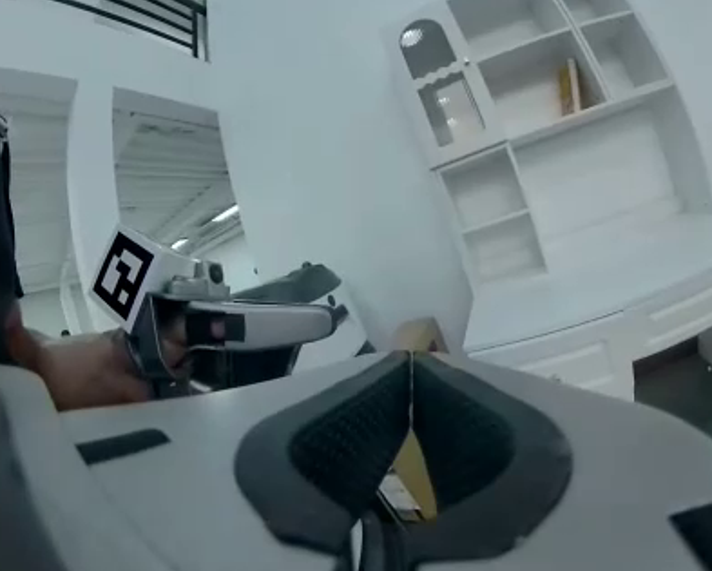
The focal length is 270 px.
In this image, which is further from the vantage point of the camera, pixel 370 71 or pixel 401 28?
pixel 370 71

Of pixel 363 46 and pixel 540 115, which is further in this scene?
pixel 363 46

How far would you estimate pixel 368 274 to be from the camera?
1422mm

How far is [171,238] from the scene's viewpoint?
16.113ft

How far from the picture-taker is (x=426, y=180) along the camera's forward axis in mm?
1136

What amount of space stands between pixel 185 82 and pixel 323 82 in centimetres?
112.1

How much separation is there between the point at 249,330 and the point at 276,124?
167.2 centimetres

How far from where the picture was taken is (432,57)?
756 mm

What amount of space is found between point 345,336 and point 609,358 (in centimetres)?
93.1

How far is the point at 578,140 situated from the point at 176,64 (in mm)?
2526

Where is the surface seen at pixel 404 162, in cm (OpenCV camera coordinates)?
(21.6, -56.4, 116.1)

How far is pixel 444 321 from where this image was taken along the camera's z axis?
1.29 meters

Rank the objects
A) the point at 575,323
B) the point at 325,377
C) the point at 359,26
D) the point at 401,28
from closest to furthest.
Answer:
the point at 325,377, the point at 575,323, the point at 401,28, the point at 359,26

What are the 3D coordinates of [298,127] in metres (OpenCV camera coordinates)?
(-0.365, -0.877, 1.407)

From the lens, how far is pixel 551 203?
0.92 meters

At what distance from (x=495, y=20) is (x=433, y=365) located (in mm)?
1462

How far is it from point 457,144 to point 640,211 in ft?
2.82

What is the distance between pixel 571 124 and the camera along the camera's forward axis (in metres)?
0.70

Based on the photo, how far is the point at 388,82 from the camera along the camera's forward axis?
1079mm

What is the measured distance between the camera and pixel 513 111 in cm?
87.3

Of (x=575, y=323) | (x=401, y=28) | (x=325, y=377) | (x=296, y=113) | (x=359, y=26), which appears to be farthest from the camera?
(x=296, y=113)

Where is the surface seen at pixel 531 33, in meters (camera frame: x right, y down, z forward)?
(0.744, -1.079, 0.706)

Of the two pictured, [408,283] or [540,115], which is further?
[408,283]
